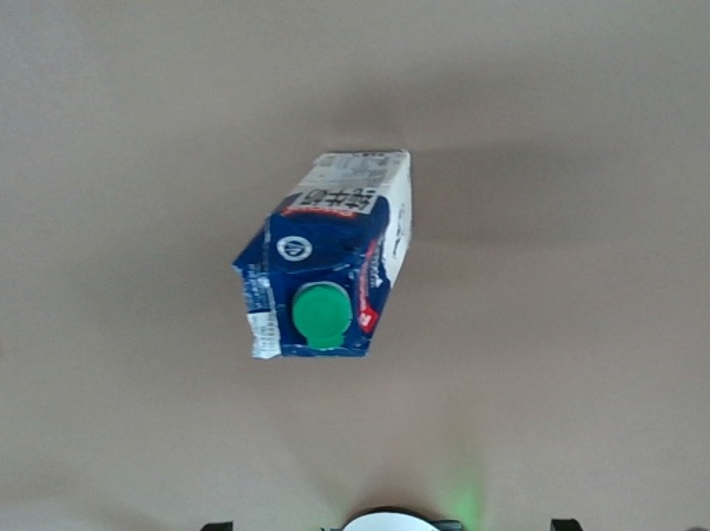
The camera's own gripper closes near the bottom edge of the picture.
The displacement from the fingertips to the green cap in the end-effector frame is 45 mm left, 60 mm up and 135 mm forward.
